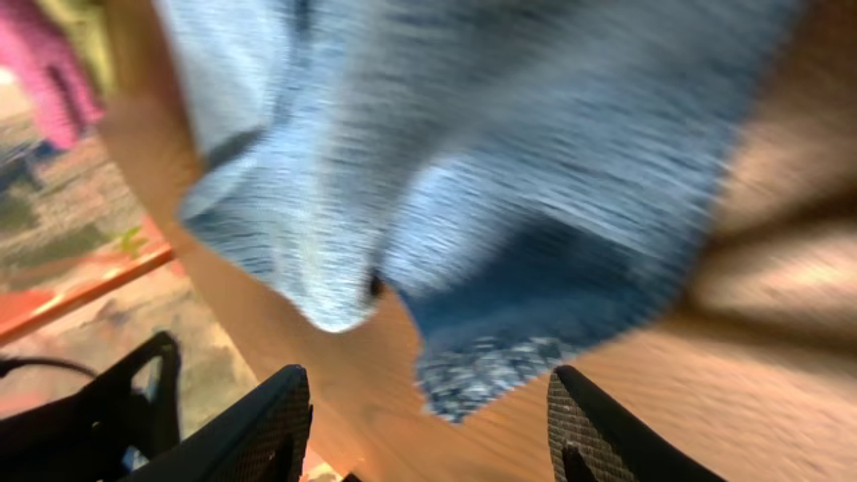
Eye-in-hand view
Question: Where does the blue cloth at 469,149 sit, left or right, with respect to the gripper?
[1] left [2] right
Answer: 2

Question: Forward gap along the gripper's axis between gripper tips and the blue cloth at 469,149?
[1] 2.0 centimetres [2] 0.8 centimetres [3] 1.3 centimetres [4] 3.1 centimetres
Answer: 4

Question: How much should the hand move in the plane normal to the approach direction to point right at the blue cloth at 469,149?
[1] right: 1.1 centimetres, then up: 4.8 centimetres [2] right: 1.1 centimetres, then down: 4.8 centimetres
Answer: 1

